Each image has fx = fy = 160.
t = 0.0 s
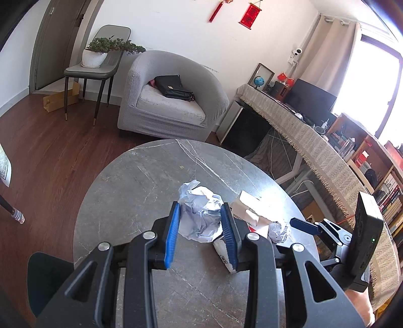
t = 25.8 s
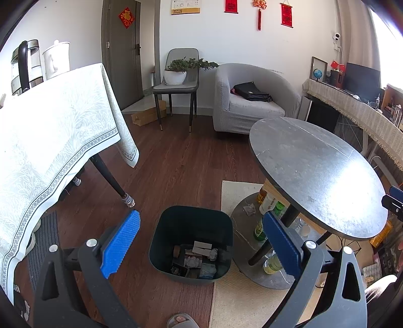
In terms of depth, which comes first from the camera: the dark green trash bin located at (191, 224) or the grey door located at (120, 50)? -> The dark green trash bin, I think.
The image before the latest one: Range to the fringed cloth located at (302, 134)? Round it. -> I'd say 0.84 m.
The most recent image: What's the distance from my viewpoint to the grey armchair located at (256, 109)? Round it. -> That's 1.08 m.
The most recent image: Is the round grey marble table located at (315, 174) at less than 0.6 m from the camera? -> Yes.
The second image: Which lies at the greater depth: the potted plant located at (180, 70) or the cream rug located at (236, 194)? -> The potted plant is the more distant one.
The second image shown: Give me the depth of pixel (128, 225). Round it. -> Roughly 0.09 m.
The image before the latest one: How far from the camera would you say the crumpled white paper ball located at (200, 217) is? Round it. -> Its depth is about 0.12 m.
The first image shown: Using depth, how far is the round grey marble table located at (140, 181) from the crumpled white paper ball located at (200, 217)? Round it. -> Just about 0.14 m.
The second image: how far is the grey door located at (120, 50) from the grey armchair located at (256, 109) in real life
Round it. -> Straight line: 2.16 m.
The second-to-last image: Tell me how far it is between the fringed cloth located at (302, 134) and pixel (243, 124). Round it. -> I'd say 0.75 m.
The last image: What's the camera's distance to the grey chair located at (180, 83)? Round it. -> The camera is 1.33 m from the grey chair located at (180, 83).
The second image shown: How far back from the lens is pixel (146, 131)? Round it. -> Roughly 1.50 m.
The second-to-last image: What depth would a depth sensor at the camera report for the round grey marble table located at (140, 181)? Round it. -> I'd say 0.22 m.
